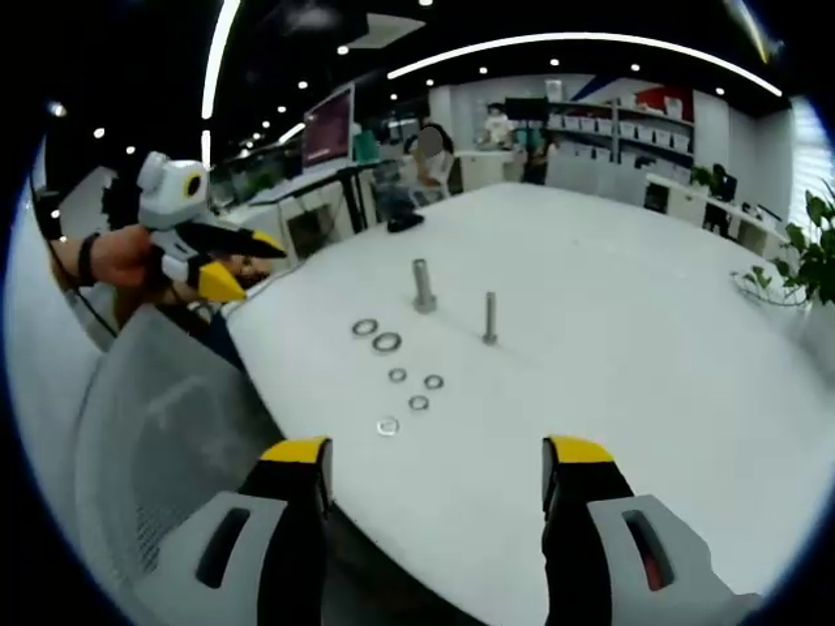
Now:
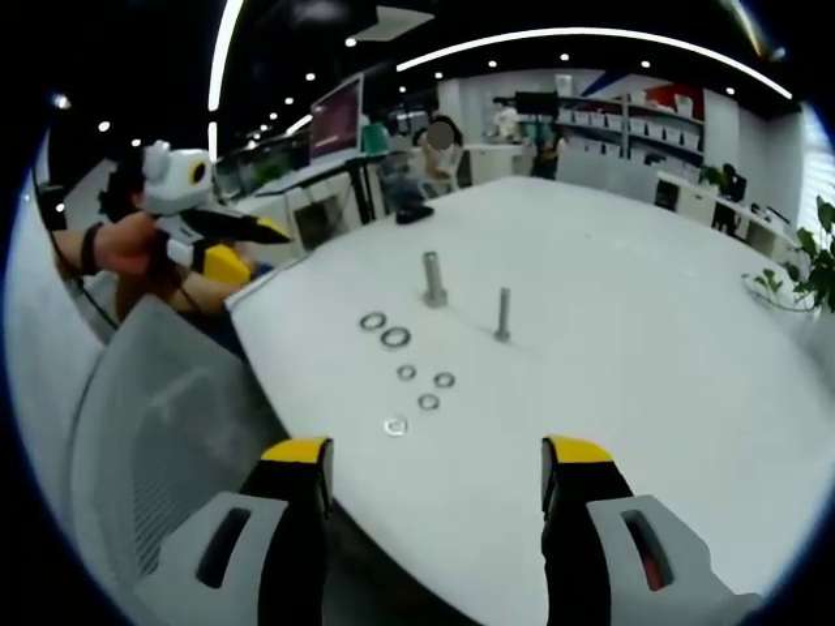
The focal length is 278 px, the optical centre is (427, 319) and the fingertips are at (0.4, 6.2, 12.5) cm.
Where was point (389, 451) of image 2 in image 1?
[382, 453]
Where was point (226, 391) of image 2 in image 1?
[222, 400]
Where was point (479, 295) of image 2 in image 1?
[469, 300]
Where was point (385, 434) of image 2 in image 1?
[377, 435]
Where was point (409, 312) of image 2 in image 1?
[399, 318]
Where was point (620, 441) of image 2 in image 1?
[617, 440]
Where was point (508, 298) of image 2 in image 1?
[494, 301]
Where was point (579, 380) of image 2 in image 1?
[567, 381]
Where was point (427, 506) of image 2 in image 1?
[420, 504]
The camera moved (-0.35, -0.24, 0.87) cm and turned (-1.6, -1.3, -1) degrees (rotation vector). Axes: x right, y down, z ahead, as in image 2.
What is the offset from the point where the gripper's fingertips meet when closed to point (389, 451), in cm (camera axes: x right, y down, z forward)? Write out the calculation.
Match in image 1: (382, 453)
Lens distortion: too large to triangulate
Depth by eye ≈ 20.1 cm
Right of the camera ≈ -3.0 cm
Down from the camera ≈ 10.5 cm
Offset = (right, down, depth) - fingertips = (-3.0, 10.5, 20.1) - (0.4, 6.2, 12.5) = (-3.4, 4.3, 7.6) cm
Is that point where the fingertips would close? no
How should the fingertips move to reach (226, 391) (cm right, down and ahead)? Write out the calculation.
Match in image 1: (222, 400)
Lens distortion: too large to triangulate
Depth by eye ≈ 24.9 cm
Right of the camera ≈ -23.0 cm
Down from the camera ≈ 8.4 cm
Offset = (right, down, depth) - fingertips = (-23.0, 8.4, 24.9) - (0.4, 6.2, 12.5) = (-23.4, 2.2, 12.4) cm
Is that point where the fingertips would close? no
